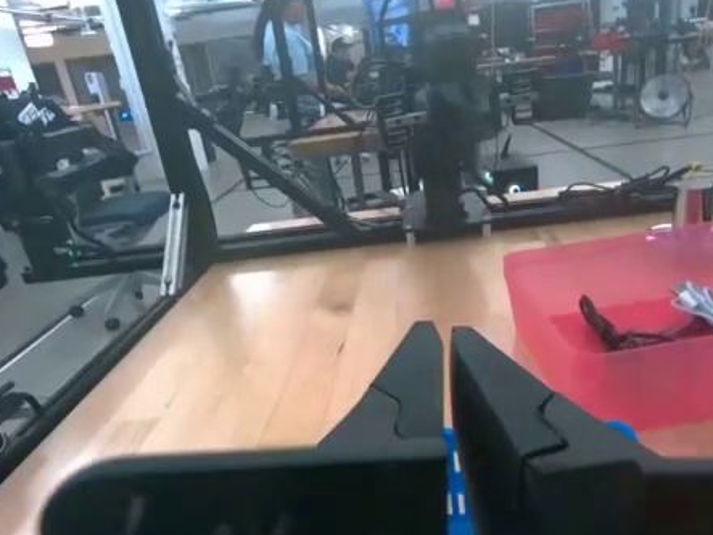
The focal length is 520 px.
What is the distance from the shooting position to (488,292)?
55.3 cm

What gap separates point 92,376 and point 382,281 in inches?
12.32

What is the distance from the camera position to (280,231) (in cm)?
82.9

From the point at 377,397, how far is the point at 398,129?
526 millimetres

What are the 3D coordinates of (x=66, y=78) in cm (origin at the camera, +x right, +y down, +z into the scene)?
(-203.1, -133.7, 390.5)

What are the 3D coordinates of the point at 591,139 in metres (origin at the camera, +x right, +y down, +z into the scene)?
(1.694, -0.925, 3.600)

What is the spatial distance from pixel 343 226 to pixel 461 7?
1.088ft

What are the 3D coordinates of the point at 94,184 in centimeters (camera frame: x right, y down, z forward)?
(-44.7, -14.3, 94.8)

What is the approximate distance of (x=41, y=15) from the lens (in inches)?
147.37

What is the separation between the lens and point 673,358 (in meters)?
0.298

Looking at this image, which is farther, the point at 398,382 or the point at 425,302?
the point at 425,302

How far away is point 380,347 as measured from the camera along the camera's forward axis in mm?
486

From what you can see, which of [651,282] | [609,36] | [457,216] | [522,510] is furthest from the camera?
[609,36]

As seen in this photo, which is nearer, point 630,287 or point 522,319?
point 522,319

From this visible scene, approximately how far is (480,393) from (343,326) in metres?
0.462

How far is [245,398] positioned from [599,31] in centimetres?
422.6

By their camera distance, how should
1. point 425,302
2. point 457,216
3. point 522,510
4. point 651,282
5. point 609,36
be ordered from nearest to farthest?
point 522,510, point 651,282, point 425,302, point 457,216, point 609,36

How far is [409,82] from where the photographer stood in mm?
575

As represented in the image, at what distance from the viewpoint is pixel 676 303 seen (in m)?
0.425

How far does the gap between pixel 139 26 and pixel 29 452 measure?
53.3 cm

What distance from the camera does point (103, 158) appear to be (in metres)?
0.995

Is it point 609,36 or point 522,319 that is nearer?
point 522,319

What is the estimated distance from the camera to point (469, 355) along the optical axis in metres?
0.087
